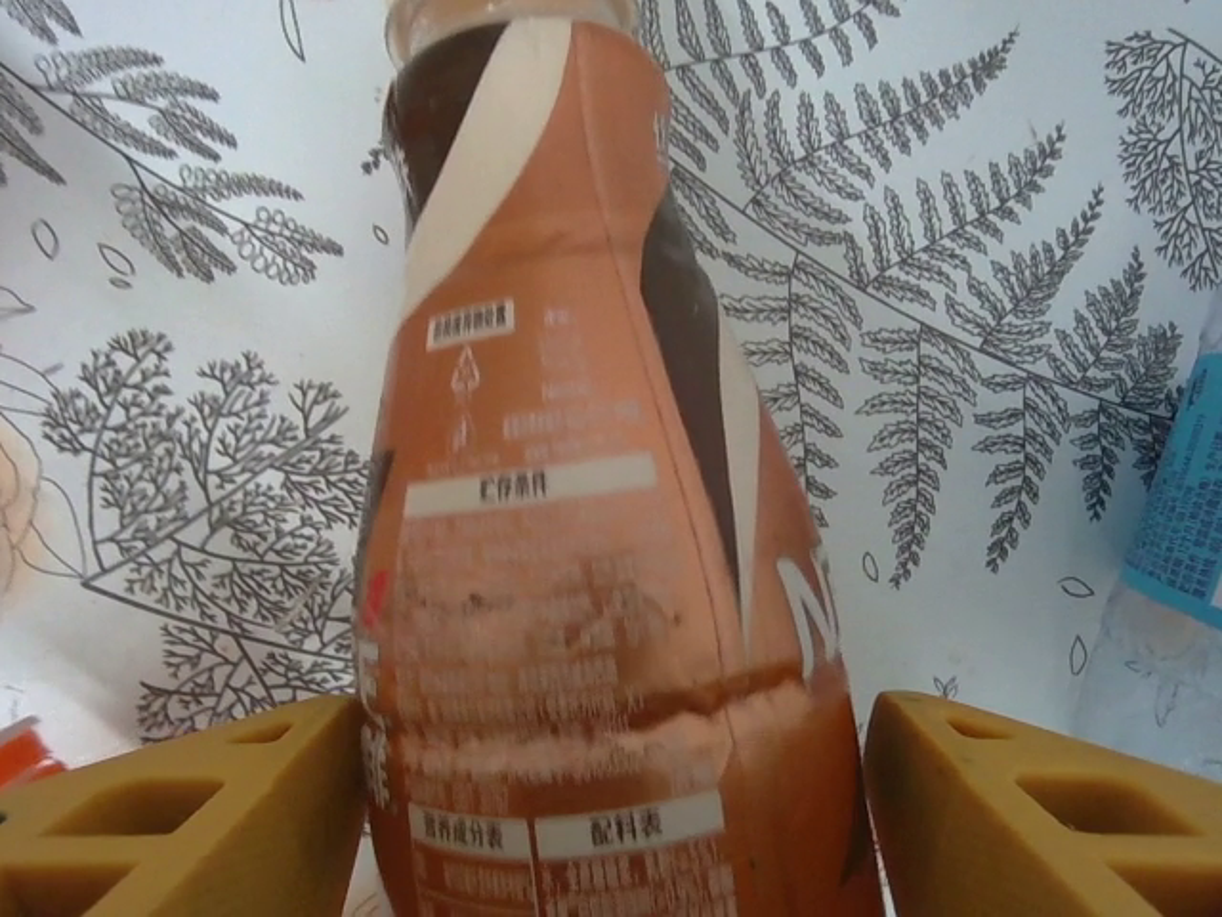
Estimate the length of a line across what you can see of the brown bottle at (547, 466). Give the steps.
Physical span ≈ 4.3 cm
Edges: (373, 481), (780, 447)
Span in the image = √((780 - 373)² + (481 - 447)²) = 408 px
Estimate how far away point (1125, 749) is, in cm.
13.3
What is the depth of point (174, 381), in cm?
11.4
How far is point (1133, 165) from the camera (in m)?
0.131
